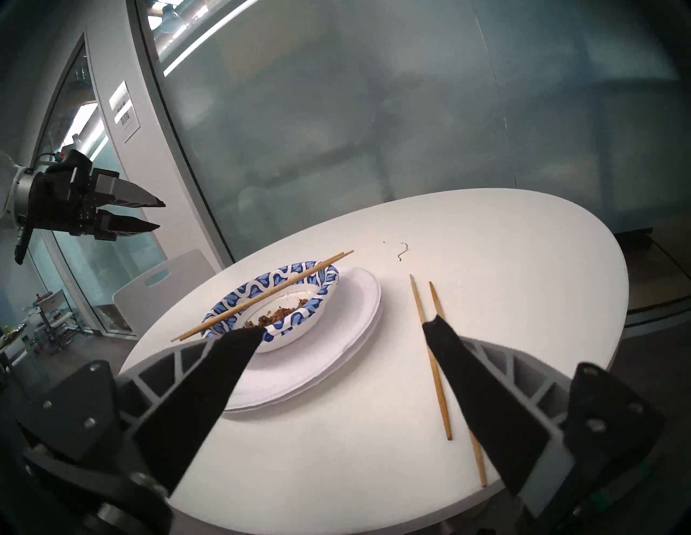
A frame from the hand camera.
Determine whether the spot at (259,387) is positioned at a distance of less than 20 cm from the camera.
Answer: no
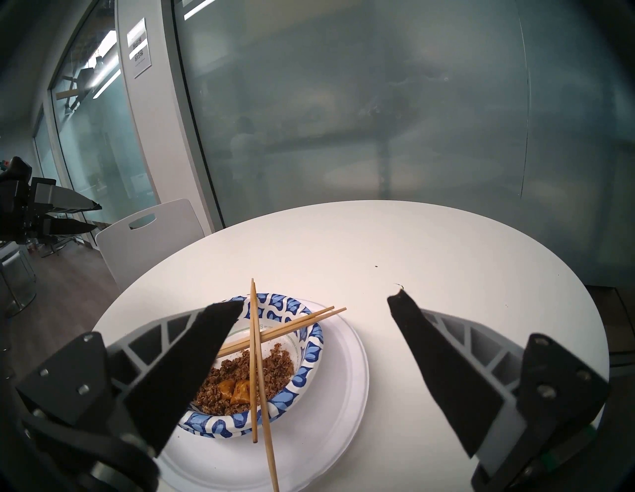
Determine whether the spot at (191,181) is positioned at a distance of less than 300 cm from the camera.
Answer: yes
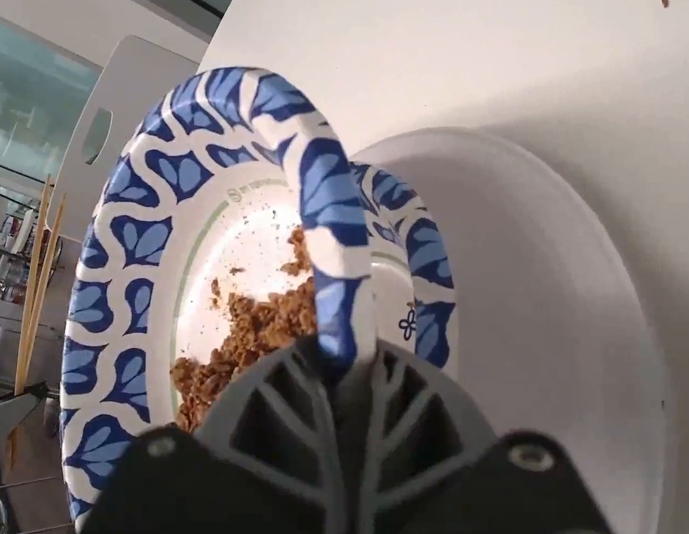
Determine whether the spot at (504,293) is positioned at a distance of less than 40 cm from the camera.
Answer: yes
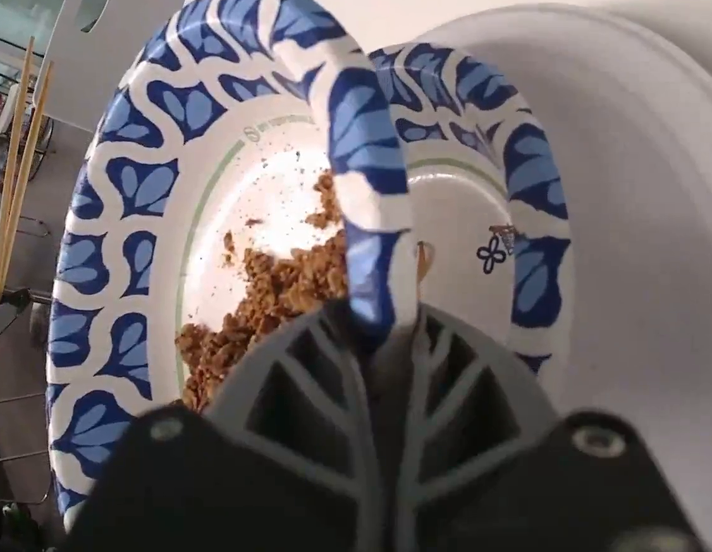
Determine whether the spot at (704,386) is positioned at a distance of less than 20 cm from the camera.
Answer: yes
